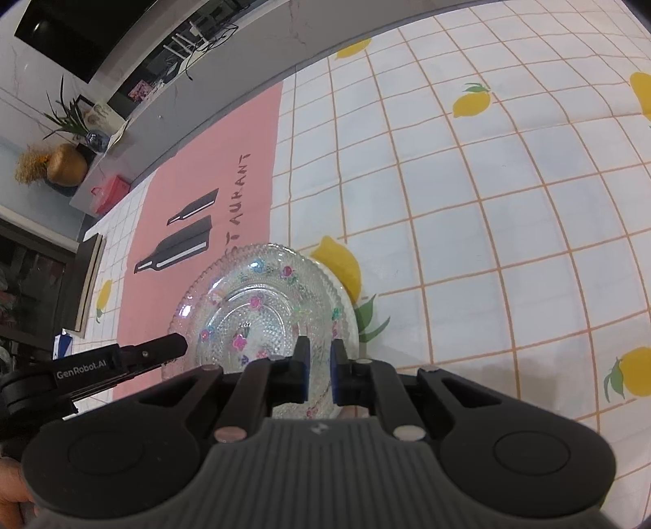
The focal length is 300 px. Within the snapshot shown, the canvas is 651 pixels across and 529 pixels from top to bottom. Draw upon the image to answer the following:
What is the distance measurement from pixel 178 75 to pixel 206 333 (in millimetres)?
1514

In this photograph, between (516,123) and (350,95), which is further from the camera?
(350,95)

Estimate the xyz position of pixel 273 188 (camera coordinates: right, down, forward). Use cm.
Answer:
(-4.6, -8.2, 28.4)

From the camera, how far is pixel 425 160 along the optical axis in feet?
0.688

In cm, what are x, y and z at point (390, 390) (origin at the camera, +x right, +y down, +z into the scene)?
(1.9, 3.1, 7.6)

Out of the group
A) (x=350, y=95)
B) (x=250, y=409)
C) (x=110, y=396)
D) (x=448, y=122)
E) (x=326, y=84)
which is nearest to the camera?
(x=250, y=409)

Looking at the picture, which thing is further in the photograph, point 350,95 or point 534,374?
point 350,95

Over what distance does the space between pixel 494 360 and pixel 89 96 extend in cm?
227.4

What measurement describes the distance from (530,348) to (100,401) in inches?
21.37

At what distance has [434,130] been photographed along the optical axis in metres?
0.213

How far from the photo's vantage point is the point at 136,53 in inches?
43.94

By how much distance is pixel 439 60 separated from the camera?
23.5cm

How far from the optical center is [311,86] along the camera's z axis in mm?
318

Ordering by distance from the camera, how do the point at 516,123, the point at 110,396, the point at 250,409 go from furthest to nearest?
the point at 110,396 → the point at 516,123 → the point at 250,409

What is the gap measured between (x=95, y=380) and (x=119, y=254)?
0.408m

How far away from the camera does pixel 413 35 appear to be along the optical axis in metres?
0.263

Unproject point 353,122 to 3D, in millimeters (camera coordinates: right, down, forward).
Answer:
(31, -142, 260)

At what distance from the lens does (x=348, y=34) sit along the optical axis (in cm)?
101.8

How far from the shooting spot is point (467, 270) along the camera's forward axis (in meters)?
0.172

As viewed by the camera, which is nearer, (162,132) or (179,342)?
(179,342)

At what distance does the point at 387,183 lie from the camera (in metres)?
0.221

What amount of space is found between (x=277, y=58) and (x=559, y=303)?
144.0cm

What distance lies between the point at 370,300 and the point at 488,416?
14.3 cm
